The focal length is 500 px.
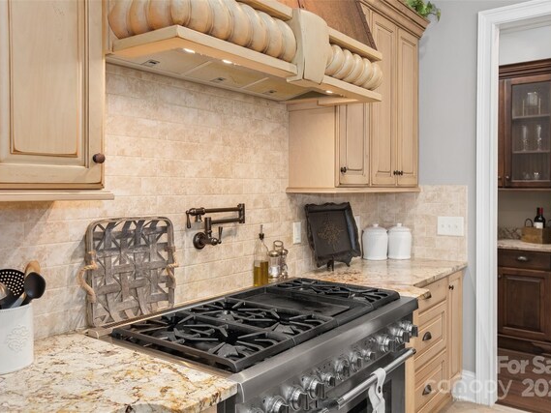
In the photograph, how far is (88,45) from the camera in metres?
1.40

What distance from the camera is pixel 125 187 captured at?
1897 mm

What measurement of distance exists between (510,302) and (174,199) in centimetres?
328

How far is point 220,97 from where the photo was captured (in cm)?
228

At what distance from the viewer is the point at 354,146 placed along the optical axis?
2707 millimetres

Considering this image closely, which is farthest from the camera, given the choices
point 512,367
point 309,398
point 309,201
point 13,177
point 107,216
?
point 512,367

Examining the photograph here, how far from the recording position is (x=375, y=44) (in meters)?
2.81

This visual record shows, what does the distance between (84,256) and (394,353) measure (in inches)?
50.3

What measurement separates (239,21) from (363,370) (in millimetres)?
1304

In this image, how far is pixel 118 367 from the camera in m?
1.37

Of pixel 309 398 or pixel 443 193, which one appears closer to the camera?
pixel 309 398

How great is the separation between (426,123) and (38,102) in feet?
8.72

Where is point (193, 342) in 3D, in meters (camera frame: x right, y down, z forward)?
(-0.26, 0.43, 1.57)

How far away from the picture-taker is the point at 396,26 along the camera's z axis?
309cm

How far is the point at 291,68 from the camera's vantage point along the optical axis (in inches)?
71.7

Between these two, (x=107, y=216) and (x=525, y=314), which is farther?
(x=525, y=314)

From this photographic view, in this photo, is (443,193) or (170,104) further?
(443,193)

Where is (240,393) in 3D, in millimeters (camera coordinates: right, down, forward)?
(-88, 472, 1272)

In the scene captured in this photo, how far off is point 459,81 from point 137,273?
2.40 meters

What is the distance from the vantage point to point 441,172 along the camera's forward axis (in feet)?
10.9

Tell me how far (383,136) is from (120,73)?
1.66 meters

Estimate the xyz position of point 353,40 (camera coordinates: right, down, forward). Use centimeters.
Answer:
(35, -73, 220)

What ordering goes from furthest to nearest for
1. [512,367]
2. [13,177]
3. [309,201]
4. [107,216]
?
[512,367]
[309,201]
[107,216]
[13,177]
